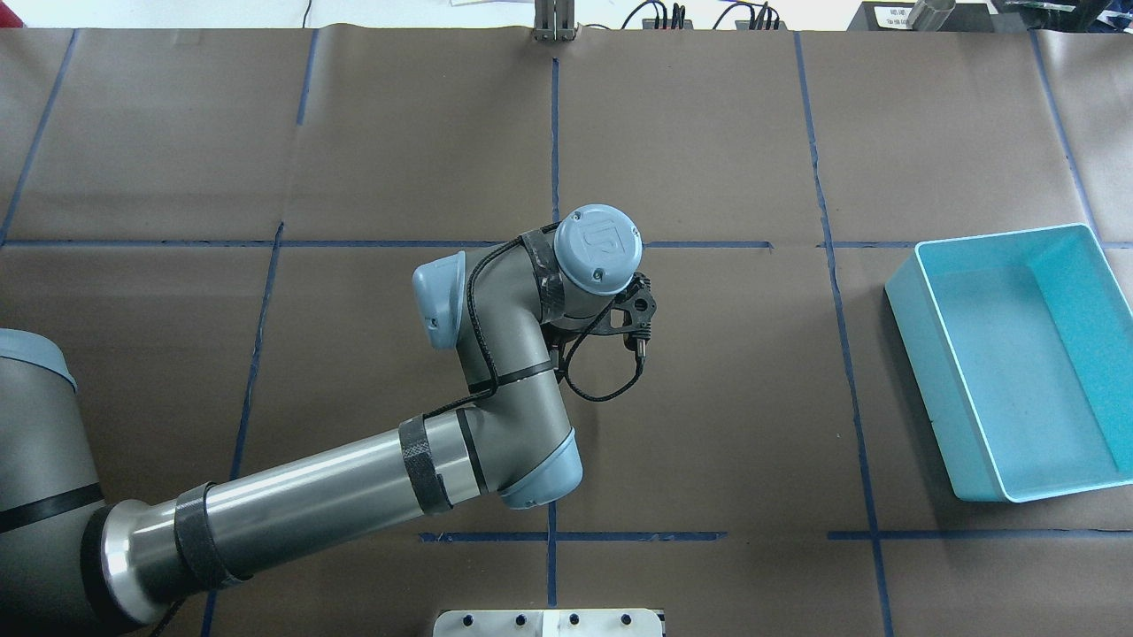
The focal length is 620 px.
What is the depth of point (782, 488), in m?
0.782
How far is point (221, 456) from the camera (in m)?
0.789
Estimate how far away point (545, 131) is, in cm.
97.3
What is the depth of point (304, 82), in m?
0.995
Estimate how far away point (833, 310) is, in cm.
86.3
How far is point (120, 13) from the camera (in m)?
1.185
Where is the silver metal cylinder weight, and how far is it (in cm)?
(928, 15), 107.8 cm
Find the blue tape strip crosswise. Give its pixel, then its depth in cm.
(3, 243), 89.0 cm
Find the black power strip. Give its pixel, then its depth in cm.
(766, 20), 112.8 cm
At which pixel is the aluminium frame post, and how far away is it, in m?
(553, 19), 0.988 m
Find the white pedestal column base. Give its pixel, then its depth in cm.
(601, 622), 71.0 cm
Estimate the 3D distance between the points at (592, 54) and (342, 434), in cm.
71.0
